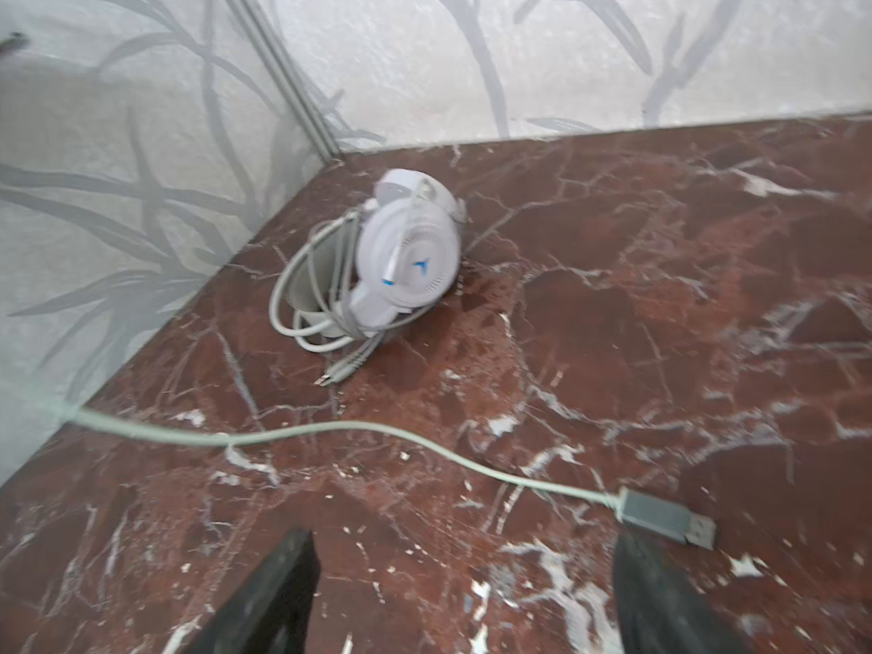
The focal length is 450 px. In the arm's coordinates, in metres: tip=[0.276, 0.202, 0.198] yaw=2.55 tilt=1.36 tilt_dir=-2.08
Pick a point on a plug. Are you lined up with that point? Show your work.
Plug: at (666, 518)
Going straight down, the gripper lands: below the picture
Error right in the picture: about 0.054 m
Error up in the picture: about 0.076 m
Picture right, in the arm's axes = (cos(yaw), sin(yaw)) = (cos(2.55), sin(2.55)) = (-0.830, 0.558)
Picture up, in the arm's axes = (-sin(yaw), cos(yaw)) = (-0.558, -0.830)
Move = error right * picture right + error up * picture up = 0.054 * (-0.830, 0.558) + 0.076 * (-0.558, -0.830) = (-0.087, -0.033) m
Goal = tip + move = (0.276, 0.202) + (-0.087, -0.033) = (0.189, 0.169) m
Distance to move = sqrt((-0.087)^2 + (-0.033)^2) = 0.093 m
Lined up (within 0.02 m)? 0.093 >= 0.02, so no
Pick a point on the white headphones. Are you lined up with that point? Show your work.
White headphones: at (401, 261)
Going straight down, the gripper lands: below the picture
Error right in the picture: about -0.088 m
Error up in the picture: about 0.270 m
Picture right, in the arm's axes = (cos(yaw), sin(yaw)) = (cos(2.55), sin(2.55)) = (-0.830, 0.558)
Picture up, in the arm's axes = (-sin(yaw), cos(yaw)) = (-0.558, -0.830)
Move = error right * picture right + error up * picture up = -0.088 * (-0.830, 0.558) + 0.270 * (-0.558, -0.830) = (-0.078, -0.273) m
Goal = tip + move = (0.276, 0.202) + (-0.078, -0.273) = (0.198, -0.071) m
Distance to move = sqrt((-0.078)^2 + (-0.273)^2) = 0.284 m
Lined up (within 0.02 m)? 0.284 >= 0.02, so no
